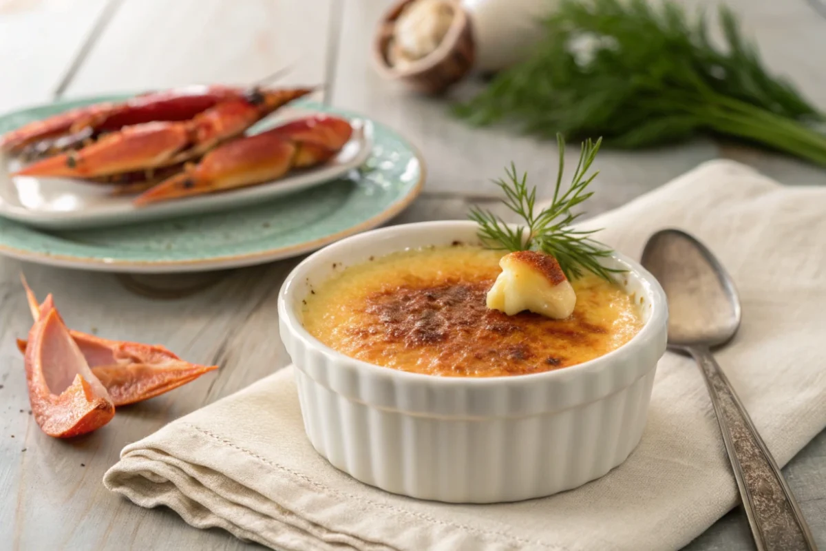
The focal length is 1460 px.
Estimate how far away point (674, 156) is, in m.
0.584
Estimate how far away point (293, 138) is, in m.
0.508
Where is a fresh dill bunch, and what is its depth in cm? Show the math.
Pixel: (548, 219)
Opposite edges: (474, 207), (621, 270)
Apparent span = √((621 - 474)² + (270 - 207)²) = 160 px
True span ≈ 4.2 cm
Distance = focal length · true span / apparent span = 1460 · 4.2 / 160 = 38.3 cm
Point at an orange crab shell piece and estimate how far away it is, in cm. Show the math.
Pixel: (165, 138)
Opposite edges: (14, 175), (311, 91)
Apparent span = √((311 - 14)² + (175 - 91)²) = 309 px
True span ≈ 10.6 cm
Distance = focal length · true span / apparent span = 1460 · 10.6 / 309 = 50.1 cm
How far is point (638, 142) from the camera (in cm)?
58.4
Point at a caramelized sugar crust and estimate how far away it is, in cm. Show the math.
Pixel: (458, 318)
Opposite edges: (306, 306), (636, 330)
Apparent span = √((636 - 306)² + (330 - 306)²) = 331 px
True span ≈ 8.2 cm
Distance = focal length · true span / apparent span = 1460 · 8.2 / 331 = 36.2 cm
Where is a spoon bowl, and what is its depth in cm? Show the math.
Pixel: (693, 290)
Opposite edges: (662, 230), (720, 344)
Apparent span = √((720 - 662)² + (344 - 230)²) = 128 px
True span ≈ 3.8 cm
Distance = focal length · true span / apparent span = 1460 · 3.8 / 128 = 43.3 cm
